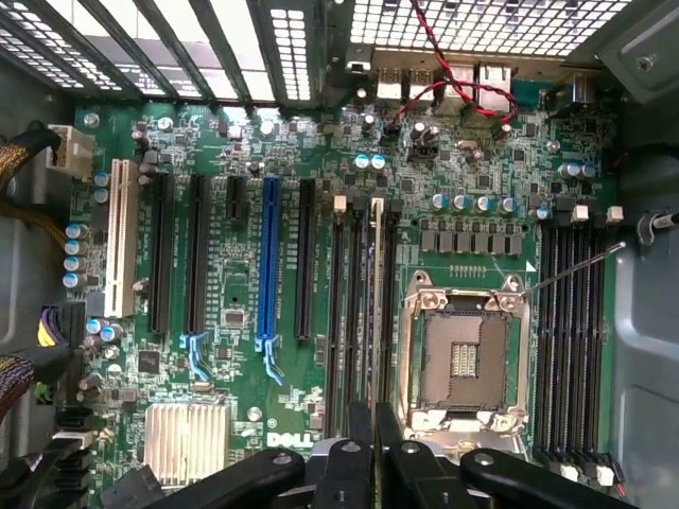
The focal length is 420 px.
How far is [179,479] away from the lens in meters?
0.23

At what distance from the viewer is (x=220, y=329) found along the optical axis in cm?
24.1

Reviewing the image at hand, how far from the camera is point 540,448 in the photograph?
24.3cm

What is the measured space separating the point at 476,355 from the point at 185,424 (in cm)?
17.2

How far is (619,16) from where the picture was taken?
0.17 m

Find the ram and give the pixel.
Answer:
(376, 298)

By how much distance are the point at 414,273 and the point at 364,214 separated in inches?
1.77

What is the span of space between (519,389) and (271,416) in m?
0.15

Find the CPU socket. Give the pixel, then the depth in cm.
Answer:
(463, 355), 24.5 cm

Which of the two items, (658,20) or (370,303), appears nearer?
(658,20)

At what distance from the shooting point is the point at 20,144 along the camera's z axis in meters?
0.17

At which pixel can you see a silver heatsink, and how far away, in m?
(186, 440), 0.232 m

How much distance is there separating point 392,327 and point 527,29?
0.16 meters

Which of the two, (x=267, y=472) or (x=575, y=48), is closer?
(x=267, y=472)

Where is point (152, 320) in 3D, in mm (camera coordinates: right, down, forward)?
(-103, 34, 230)

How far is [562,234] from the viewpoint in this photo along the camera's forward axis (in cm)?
24.4

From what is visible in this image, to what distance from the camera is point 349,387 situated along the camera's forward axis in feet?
0.79

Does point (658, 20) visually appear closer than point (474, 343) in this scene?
Yes

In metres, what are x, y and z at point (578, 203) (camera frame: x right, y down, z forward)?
(0.143, -0.034, 0.248)

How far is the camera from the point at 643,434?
22.6 cm
